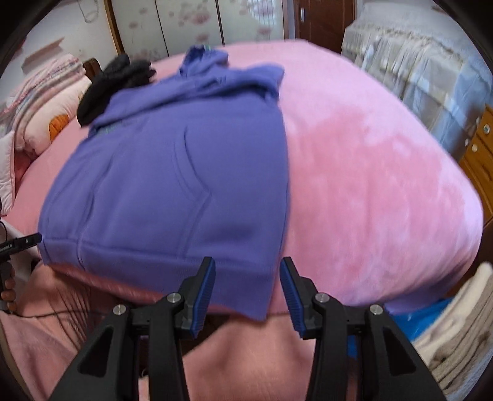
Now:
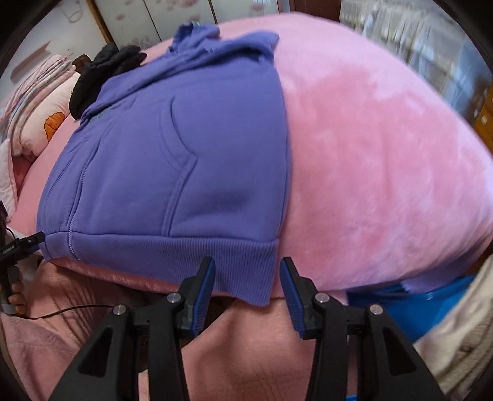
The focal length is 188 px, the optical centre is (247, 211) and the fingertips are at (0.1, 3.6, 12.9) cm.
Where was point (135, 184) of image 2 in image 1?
[151, 209]
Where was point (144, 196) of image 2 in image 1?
[161, 221]
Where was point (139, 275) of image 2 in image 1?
[148, 290]
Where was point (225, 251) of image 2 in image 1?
[233, 274]
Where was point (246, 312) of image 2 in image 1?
[245, 326]
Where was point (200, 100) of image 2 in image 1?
[212, 136]
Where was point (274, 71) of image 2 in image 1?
[279, 112]
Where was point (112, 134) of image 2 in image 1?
[125, 154]
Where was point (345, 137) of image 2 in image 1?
[335, 182]
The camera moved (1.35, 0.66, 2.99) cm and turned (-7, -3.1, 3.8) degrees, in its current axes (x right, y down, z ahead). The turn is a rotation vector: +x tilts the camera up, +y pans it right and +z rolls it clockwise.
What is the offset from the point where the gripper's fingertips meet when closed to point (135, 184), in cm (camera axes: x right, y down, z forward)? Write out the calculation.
Match in image 1: (151, 209)
Lens distortion: too large to triangulate
Estimated depth ~ 15.1 cm
Right of the camera ~ -10.5 cm
Down from the camera ~ -2.5 cm
From the fingertips = (right, down, depth) - fingertips = (-10.5, -2.5, 15.1) - (0.1, 3.6, 12.9) = (-10.6, -6.1, 2.2) cm
Between the fingers? no
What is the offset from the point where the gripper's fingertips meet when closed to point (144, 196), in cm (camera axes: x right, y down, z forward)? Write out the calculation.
Match in image 1: (161, 221)
Lens distortion: too large to triangulate
Estimated depth ~ 14.3 cm
Right of the camera ~ -8.8 cm
Down from the camera ~ -1.3 cm
From the fingertips = (right, down, depth) - fingertips = (-8.8, -1.3, 14.3) - (0.1, 3.6, 12.9) = (-8.9, -4.9, 1.4) cm
Between the fingers? no
